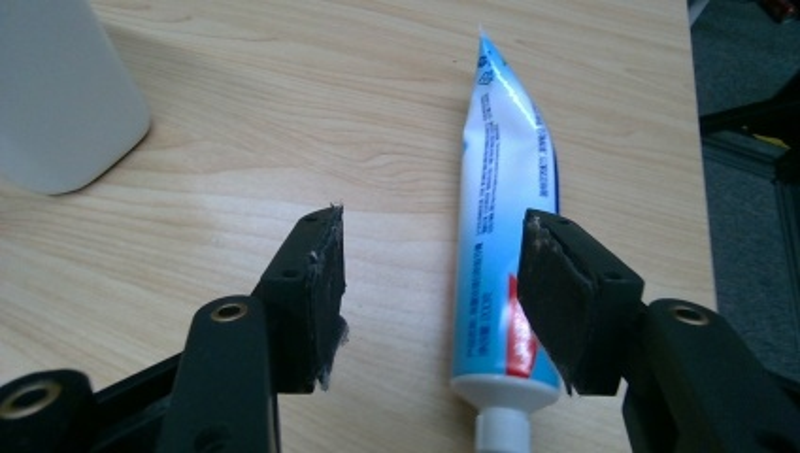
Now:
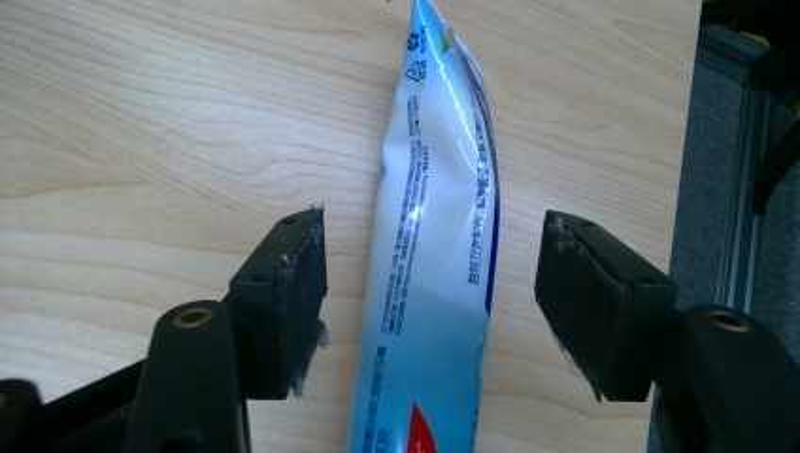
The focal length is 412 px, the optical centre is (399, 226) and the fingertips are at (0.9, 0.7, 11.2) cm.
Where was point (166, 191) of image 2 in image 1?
[304, 171]
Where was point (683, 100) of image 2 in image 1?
[690, 116]
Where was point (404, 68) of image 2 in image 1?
[476, 79]
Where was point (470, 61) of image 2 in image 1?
[521, 81]
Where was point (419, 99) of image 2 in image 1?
[490, 94]
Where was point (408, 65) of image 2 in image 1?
[479, 76]
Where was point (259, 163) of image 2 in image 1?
[370, 154]
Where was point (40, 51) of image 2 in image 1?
[225, 94]
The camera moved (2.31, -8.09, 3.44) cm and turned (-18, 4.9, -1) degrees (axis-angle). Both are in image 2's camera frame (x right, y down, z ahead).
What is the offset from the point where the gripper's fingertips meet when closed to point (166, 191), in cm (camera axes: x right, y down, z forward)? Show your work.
Same point in image 1: (304, 171)
Lens distortion: small
Corrected for the turn = (304, 171) rotated by (18, -4.9, 1) degrees = (256, 23)
Shift in y = 23 - 191 = -168 px
Pixels from centre = 23 - 226 = -203 px
Depth = (focal length * move down - pixels from centre * move ahead) / shift = (412 * (-8.09) - (-203) * 3.44) / (-168) = (-3333.08 - (-698.32)) / (-168) = -2634.76 / (-168) = 15.7 cm
Right of the camera = (x - centre x) * depth / focal length = (166 - 399) * 15.7 / 412 = -8.9 cm
Down from the camera = (y - centre y) * depth / focal length = (191 - 226) * 15.7 / 412 = -1.3 cm
From the fingertips = (right, down, depth) - fingertips = (-8.9, -1.3, 15.7) - (0.9, 0.7, 11.2) = (-9.8, -2.0, 4.5) cm
Would the fingertips close on that exact spot? no
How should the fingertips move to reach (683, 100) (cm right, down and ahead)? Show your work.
Same point in image 1: (690, 116)
Lens distortion: small
Corrected for the turn = (690, 116) rotated by (18, -4.9, 1) degrees = (679, -23)
Shift in y = -23 - 100 = -123 px
Pixels from centre = -23 - 226 = -249 px
Depth = (focal length * move down - pixels from centre * move ahead) / shift = (412 * (-8.09) - (-249) * 3.44) / (-123) = (-3333.08 - (-856.56)) / (-123) = -2476.52 / (-123) = 20.1 cm
Right of the camera: about 14.1 cm
Down from the camera: about -6.2 cm
From the fingertips = (right, down, depth) - fingertips = (14.1, -6.2, 20.1) - (0.9, 0.7, 11.2) = (13.2, -6.9, 8.9) cm
Would the fingertips close on that exact spot? no
